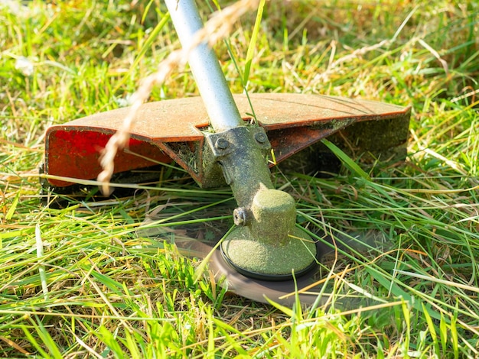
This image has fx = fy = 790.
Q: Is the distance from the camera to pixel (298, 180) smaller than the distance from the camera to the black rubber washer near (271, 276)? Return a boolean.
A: False
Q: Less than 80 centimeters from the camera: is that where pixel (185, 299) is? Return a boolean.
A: True
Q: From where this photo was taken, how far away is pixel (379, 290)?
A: ~58.8 centimeters.
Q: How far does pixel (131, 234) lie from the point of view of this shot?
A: ~66.7 centimeters.
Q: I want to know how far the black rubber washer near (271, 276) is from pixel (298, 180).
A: ~17.6 centimeters.
